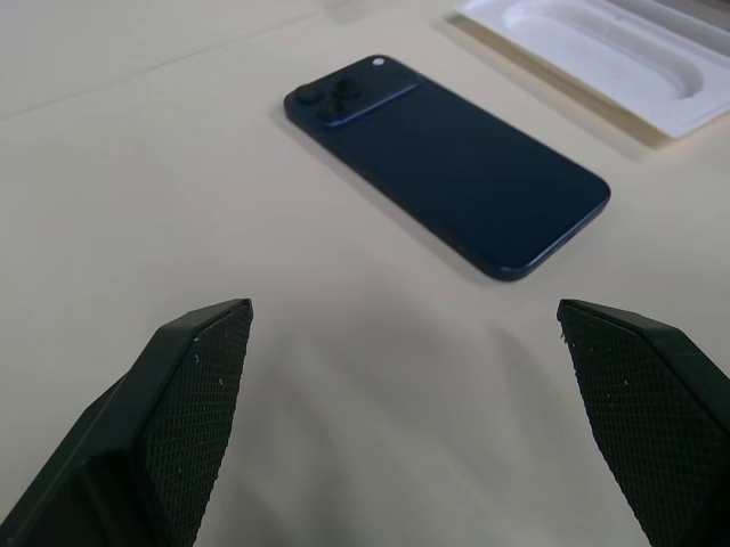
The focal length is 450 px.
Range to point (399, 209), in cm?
Roughly 18.6cm
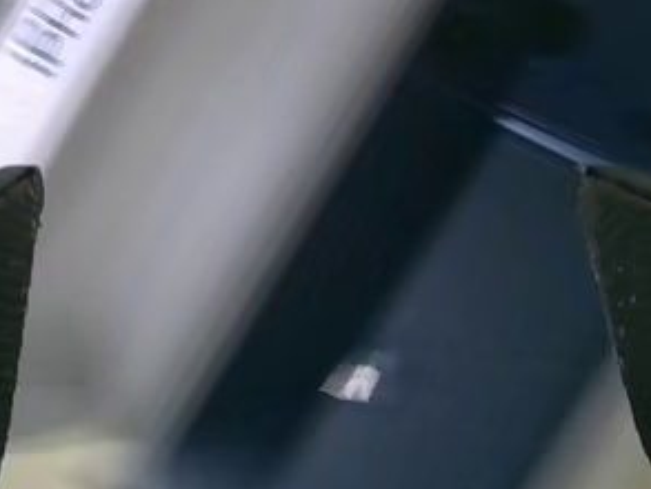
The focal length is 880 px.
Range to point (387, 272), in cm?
Roughly 20.1cm
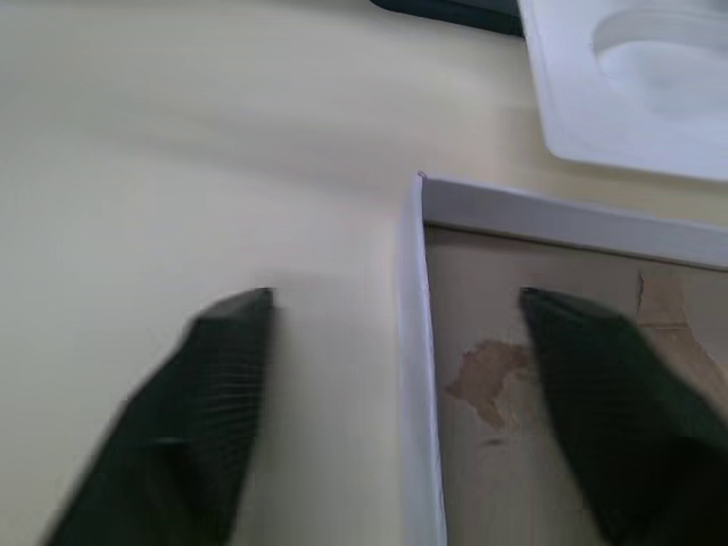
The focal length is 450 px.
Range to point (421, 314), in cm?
Roughly 8.9cm
